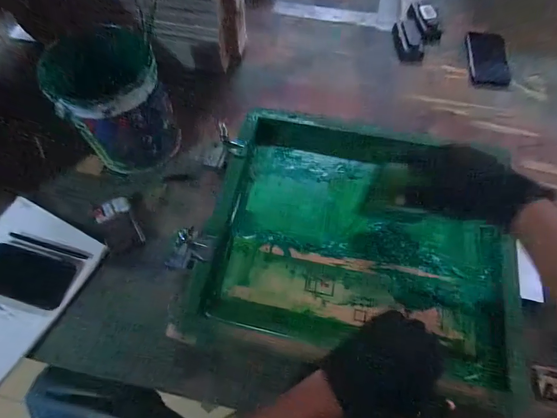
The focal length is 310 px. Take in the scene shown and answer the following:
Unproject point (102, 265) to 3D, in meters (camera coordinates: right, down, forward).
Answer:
(-0.276, 0.089, 0.475)

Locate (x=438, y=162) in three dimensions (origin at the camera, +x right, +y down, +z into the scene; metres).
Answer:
(0.262, -0.075, 0.519)

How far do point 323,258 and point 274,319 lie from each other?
117 mm

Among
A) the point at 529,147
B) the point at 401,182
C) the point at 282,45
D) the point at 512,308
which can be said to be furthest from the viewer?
the point at 282,45

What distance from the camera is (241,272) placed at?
0.457m

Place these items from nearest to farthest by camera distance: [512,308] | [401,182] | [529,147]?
[512,308] → [401,182] → [529,147]

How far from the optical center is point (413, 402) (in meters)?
0.394

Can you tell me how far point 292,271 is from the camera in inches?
18.19

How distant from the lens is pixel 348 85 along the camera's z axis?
25.36 inches

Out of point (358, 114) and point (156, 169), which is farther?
point (358, 114)

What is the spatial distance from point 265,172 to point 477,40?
0.575m

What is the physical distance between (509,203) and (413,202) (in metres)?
0.140

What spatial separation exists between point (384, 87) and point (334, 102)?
0.119 meters

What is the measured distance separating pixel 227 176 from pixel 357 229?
23.2cm

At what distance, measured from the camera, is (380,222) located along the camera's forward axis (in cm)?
50.4

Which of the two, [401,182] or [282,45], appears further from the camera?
[282,45]

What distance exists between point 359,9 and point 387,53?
0.151 metres

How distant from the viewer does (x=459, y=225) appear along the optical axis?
0.488 m

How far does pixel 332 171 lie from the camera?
541 millimetres

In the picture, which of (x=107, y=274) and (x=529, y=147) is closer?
(x=107, y=274)

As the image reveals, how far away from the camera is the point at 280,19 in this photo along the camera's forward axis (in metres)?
0.728

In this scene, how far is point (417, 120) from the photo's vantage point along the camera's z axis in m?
0.599

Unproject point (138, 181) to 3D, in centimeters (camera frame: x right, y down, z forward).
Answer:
(-23.8, -4.5, 52.0)
